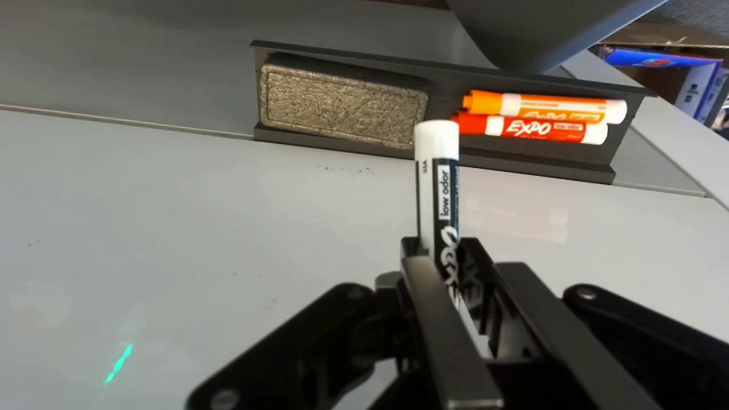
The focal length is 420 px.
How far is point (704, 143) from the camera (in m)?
0.46
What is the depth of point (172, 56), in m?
0.53
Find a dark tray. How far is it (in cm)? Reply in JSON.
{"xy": [548, 158], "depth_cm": 35.7}
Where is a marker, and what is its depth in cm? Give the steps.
Location: (565, 109)
Opposite edges: (462, 101), (626, 112)
Size in pixels = √((626 - 462)² + (112 - 101)²) = 164 px
Actual size ≈ 12.4 cm
Distance from the camera = focal length × actual size / size in pixels = 420 × 12.4 / 164 = 31.8 cm
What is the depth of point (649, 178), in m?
0.37
